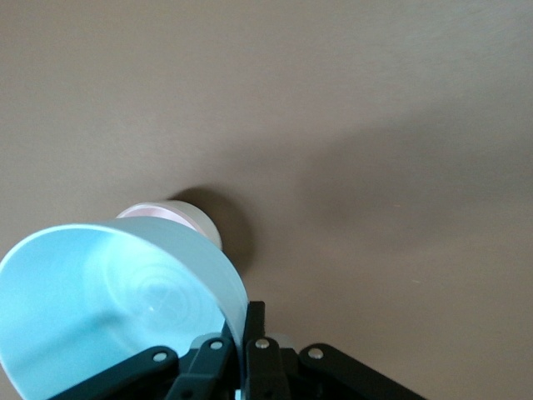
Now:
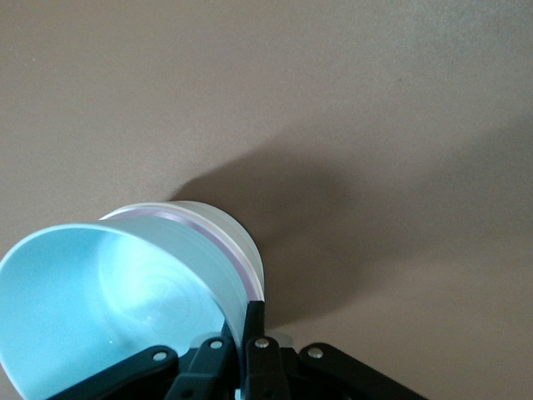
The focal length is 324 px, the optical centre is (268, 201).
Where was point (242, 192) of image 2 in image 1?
[214, 200]
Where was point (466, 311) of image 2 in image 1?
[330, 288]
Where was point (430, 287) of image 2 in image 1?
[313, 272]
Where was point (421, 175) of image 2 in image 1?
[314, 210]
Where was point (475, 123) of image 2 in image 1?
[345, 187]
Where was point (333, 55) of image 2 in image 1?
[275, 135]
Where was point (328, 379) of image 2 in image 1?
on the gripper
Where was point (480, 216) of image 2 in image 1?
[342, 237]
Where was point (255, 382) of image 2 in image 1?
on the gripper
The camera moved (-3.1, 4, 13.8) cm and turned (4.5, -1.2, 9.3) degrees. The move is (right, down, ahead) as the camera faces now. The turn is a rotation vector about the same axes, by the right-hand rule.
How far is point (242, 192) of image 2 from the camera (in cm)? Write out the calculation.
In image 1: (214, 200)
Lens distortion: small
With the camera's turn undone = (214, 200) rotated by (-4.5, 1.2, -9.3) degrees = (223, 234)
Parallax in y = 234 − 192 = 42 px
Pixels from centre = 234 − 201 = 33 px
Depth = (focal length × move down − pixels from centre × move ahead) / parallax = (324 × 4 − 33 × 13.8) / 42 = (1296 − 455.4) / 42 = 840.6 / 42 = 20.0 cm
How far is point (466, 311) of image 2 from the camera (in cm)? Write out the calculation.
In image 1: (330, 288)
Lens distortion: small
With the camera's turn undone = (330, 288) rotated by (-4.5, 1.2, -9.3) degrees = (354, 304)
Parallax in x = 354 − 466 = -112 px
Pixels from centre = 354 − 268 = 86 px
Depth = (focal length × move right − pixels from centre × move ahead) / parallax = (324 × (-3.1) − 86 × 13.8) / (-112) = (-1004.4 − 1186.8) / (-112) = -2191.2 / (-112) = 19.6 cm
